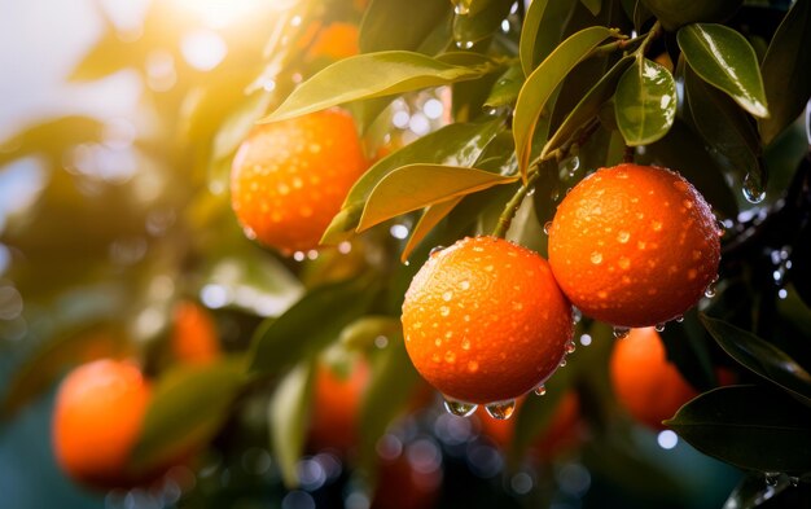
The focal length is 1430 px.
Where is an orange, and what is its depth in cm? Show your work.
Pixel: (486, 320)
Endpoints: (406, 294), (565, 347)
Size in pixels = sqrt((565 - 406)^2 + (347 - 294)^2) = 168 px
Physical size ≈ 6.8 cm
Distance = focal length * physical size / size in pixels = 1430 * 6.8 / 168 = 57.9 cm
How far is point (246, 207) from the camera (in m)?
0.705
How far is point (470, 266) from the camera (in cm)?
57.9
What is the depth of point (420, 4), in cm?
66.7
